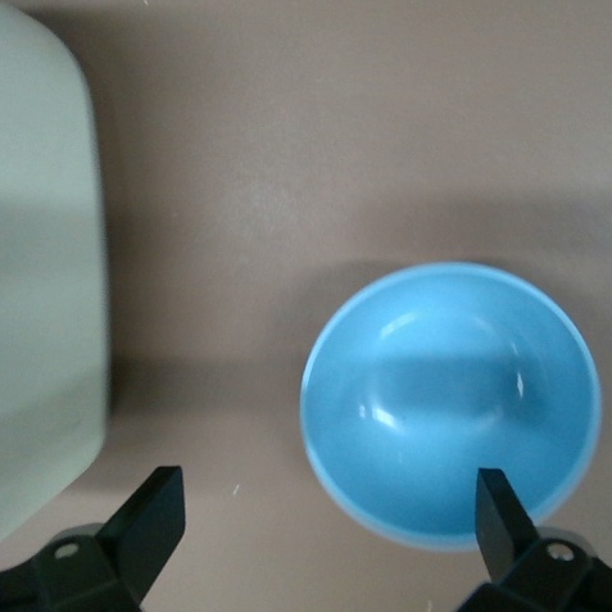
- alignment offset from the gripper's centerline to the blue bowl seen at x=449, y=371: 5.7 centimetres to the right, 2.1 centimetres up
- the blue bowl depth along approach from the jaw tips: 10.0 centimetres
